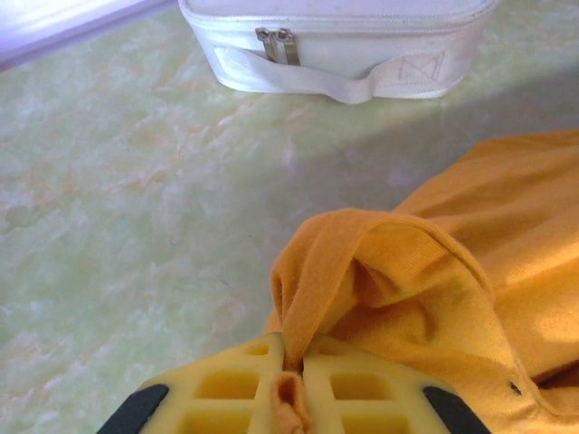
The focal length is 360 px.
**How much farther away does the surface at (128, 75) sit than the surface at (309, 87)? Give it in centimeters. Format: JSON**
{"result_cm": 9}

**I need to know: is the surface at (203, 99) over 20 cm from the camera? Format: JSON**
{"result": true}

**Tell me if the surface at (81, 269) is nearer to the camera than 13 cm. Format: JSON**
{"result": false}

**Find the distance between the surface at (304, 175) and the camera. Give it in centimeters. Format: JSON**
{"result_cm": 32}

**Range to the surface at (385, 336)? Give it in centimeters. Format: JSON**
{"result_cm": 9}

